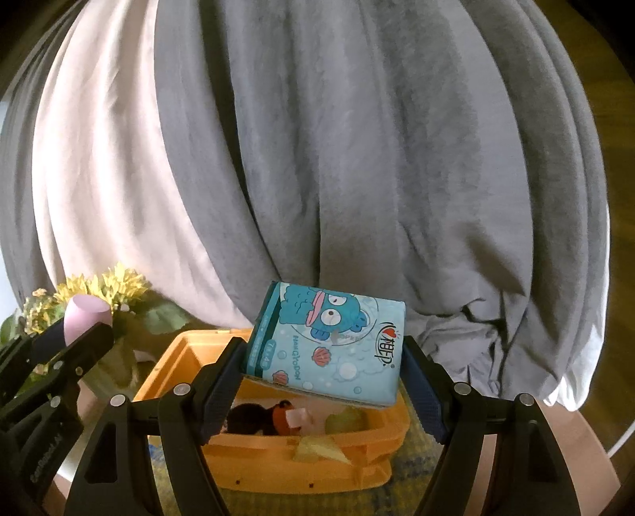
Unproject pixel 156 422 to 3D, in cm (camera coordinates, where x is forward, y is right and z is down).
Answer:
(5.7, -5.5, 5.0)

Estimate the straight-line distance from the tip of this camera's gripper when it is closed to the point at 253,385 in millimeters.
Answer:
283

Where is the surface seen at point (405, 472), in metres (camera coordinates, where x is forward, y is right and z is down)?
(0.223, 0.108, 0.257)

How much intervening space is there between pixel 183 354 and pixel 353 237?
0.292 m

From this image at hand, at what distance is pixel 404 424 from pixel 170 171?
1.646ft

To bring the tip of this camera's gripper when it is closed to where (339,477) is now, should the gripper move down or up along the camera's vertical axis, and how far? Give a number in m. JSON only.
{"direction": "down", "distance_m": 0.207}

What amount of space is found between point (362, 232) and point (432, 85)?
0.734ft

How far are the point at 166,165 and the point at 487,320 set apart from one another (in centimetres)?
63.7

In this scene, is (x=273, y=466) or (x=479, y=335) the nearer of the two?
(x=273, y=466)

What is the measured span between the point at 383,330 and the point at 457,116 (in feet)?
0.898

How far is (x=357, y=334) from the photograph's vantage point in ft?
0.351

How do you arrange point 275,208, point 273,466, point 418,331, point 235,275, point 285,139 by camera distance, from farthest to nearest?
point 418,331 → point 235,275 → point 275,208 → point 285,139 → point 273,466

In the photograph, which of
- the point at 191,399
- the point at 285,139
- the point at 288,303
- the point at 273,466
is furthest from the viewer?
the point at 285,139

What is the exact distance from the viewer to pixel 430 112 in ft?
0.798

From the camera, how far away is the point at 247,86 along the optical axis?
0.237m

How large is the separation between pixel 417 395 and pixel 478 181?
26.6 cm

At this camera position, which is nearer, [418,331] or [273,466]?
[273,466]

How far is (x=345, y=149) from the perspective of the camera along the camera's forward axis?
0.863 ft

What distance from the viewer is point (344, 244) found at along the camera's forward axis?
317 mm

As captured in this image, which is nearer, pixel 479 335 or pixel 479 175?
pixel 479 175

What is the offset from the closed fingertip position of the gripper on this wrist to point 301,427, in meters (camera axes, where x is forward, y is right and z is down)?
(0.132, -0.026, 0.157)

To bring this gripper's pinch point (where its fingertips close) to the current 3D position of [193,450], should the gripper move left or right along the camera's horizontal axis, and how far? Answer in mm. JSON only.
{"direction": "left", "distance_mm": 35}

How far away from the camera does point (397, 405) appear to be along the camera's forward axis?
0.637ft

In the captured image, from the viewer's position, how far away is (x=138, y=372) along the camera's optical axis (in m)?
0.306

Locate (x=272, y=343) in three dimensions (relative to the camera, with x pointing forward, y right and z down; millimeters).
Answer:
(106, -22, 32)

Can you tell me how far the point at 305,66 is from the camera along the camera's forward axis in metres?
0.234

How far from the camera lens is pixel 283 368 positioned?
0.326ft
